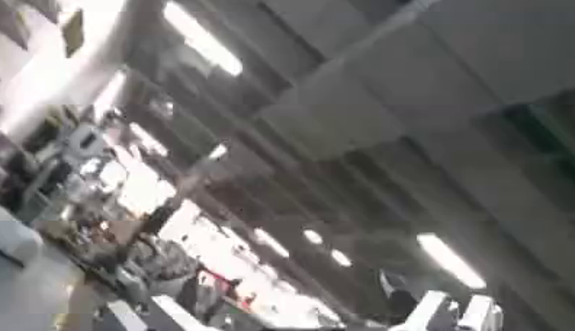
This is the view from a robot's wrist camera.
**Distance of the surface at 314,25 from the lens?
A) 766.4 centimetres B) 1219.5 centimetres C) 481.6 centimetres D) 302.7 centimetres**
C

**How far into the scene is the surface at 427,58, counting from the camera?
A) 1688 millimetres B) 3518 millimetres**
B

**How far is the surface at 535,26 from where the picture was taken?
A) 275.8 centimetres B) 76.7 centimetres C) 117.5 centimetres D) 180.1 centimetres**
A

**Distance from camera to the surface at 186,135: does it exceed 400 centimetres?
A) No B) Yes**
B

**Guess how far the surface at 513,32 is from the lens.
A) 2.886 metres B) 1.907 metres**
A

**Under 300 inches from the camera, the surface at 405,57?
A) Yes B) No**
A

